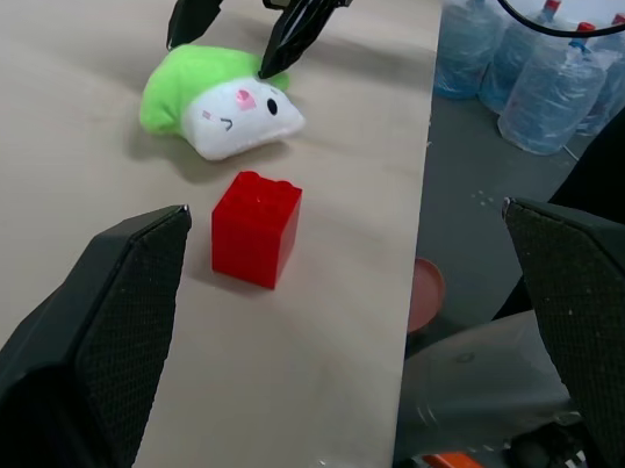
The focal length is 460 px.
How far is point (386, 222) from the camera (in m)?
0.255
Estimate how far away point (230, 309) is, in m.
0.198
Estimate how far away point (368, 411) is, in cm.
17.3
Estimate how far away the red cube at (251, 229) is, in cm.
21.0
